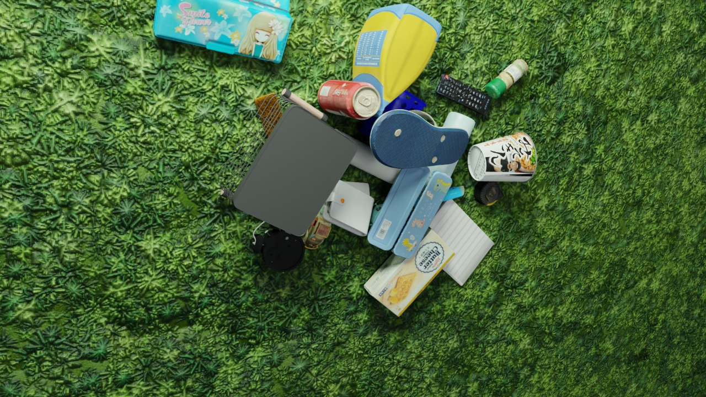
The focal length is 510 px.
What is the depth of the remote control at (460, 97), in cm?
116.6
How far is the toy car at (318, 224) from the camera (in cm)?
107.8
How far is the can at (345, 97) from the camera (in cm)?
96.5
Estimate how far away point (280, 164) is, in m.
0.884
